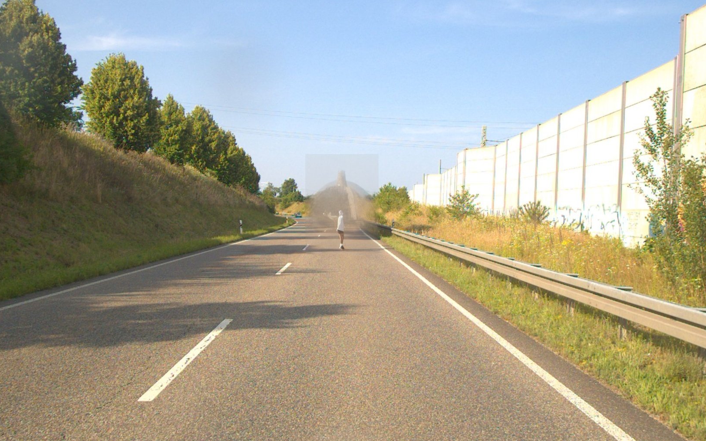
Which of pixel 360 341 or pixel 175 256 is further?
pixel 175 256

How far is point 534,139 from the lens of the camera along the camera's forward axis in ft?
147

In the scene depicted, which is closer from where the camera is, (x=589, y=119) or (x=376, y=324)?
(x=376, y=324)

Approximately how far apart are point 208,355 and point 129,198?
31.2 metres

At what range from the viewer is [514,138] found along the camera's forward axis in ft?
167

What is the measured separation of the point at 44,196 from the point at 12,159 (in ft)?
9.24

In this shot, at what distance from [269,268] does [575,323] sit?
11.1m

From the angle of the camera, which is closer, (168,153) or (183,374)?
(183,374)

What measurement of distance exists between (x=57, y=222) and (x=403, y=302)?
650 inches

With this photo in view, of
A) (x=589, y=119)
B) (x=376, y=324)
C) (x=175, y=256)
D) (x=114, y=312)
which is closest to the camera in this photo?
(x=376, y=324)

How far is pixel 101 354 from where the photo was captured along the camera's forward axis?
7.45 m

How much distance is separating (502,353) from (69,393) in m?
4.49

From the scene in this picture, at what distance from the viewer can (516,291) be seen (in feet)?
43.5

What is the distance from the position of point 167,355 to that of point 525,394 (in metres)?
3.71

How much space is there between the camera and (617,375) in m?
6.72

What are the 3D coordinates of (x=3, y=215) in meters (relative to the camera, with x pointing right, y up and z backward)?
(-10.59, 0.14, -21.34)

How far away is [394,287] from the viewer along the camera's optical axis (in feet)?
48.3

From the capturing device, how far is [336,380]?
648cm

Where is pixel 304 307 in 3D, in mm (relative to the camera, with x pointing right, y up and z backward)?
(-786, -1348, -11460)

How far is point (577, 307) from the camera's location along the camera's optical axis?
10626 mm

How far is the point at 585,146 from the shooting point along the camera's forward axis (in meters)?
33.8

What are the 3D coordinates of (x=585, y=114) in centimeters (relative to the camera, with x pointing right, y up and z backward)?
(1142, 497, -3436)

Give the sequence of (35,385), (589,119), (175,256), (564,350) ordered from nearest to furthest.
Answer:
(35,385) → (564,350) → (175,256) → (589,119)
